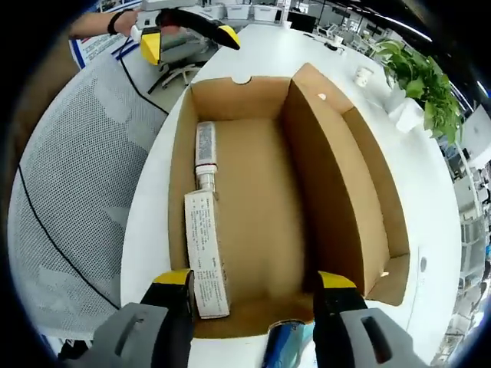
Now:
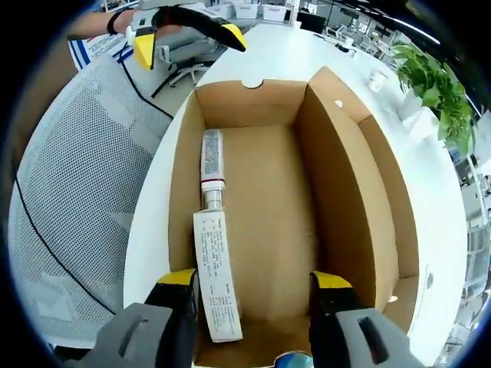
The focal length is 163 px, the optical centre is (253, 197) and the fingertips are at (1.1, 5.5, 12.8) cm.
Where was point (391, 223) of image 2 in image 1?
[378, 210]
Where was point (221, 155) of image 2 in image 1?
[214, 143]
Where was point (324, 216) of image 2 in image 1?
[310, 200]
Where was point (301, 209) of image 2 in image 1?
[289, 196]
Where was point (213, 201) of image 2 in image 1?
[207, 183]
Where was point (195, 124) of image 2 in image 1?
[190, 116]
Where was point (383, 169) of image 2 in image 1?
[367, 157]
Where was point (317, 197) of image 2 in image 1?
[303, 184]
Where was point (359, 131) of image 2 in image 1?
[343, 122]
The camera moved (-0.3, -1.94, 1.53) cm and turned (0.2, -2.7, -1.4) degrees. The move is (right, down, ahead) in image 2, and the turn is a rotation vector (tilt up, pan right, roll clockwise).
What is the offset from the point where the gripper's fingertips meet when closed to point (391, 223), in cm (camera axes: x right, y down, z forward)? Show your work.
Match in image 1: (378, 210)
Lens distortion: too large to triangulate
Estimated depth ~ 17.6 cm
Right of the camera ~ 20.7 cm
Down from the camera ~ 3.8 cm
Offset = (right, down, depth) - fingertips = (20.7, 3.8, 17.6) - (1.1, 5.5, 12.8) = (19.6, -1.7, 4.8) cm
Would closing now pinch that exact spot? no
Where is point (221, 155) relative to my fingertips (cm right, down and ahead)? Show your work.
Match in image 1: (214, 143)
Lens distortion: too large to triangulate
Estimated depth ~ 19.3 cm
Right of the camera ~ -4.0 cm
Down from the camera ~ -5.3 cm
Offset = (right, down, depth) - fingertips = (-4.0, -5.3, 19.3) - (1.1, 5.5, 12.8) = (-5.1, -10.8, 6.5) cm
Would closing now pinch that exact spot? no
